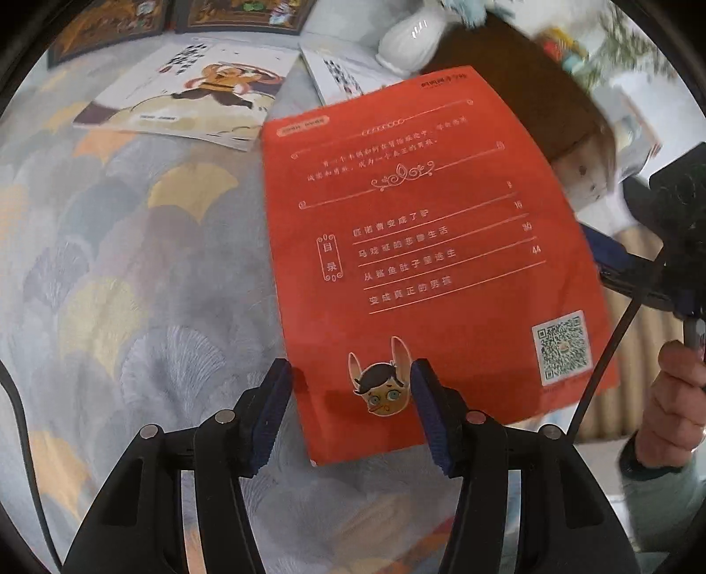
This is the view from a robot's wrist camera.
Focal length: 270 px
### Which is at less depth: the monkey picture book at pixel <198, 92> or the wooden cabinet at pixel <507, 88>?
The monkey picture book.

### Which is closer to the camera if you compare the patterned tablecloth at pixel <132, 264> and the white book at pixel <348, 74>?
The patterned tablecloth.

### Report the point-to-point distance between the monkey picture book at pixel <198, 92> and the red book at pixel <433, 264>. Measure in cm.
~22.7 centimetres.

### How far is the spot at pixel <550, 322> from me, looking through this camera, in cm?
~10.0 centimetres.

